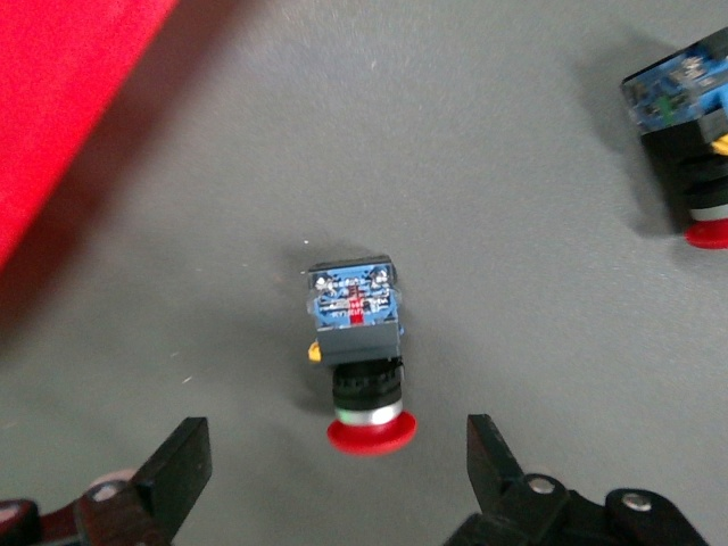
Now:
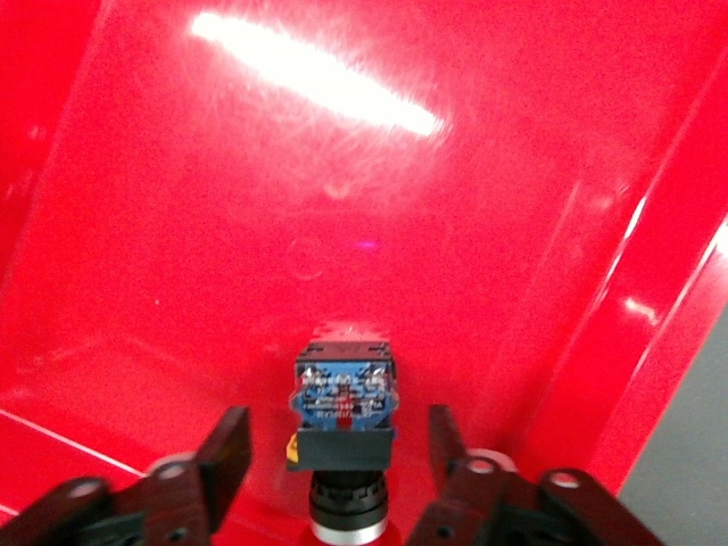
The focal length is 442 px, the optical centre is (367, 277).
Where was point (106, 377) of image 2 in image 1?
out of view
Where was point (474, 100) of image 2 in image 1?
out of view
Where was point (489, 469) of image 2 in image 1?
on the gripper
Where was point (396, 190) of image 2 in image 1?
out of view
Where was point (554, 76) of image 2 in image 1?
out of view
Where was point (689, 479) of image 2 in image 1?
[205, 231]
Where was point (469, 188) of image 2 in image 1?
out of view
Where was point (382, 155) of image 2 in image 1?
out of view
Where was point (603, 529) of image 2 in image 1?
on the gripper
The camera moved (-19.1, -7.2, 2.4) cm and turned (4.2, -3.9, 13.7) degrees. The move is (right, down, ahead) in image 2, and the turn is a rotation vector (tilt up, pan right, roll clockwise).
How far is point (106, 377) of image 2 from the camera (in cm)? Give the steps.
Same point in image 1: out of view, so can't triangulate
Depth ≈ 18.0 cm
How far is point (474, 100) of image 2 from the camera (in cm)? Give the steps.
Same point in image 1: out of view, so can't triangulate
Depth ≈ 16.4 cm
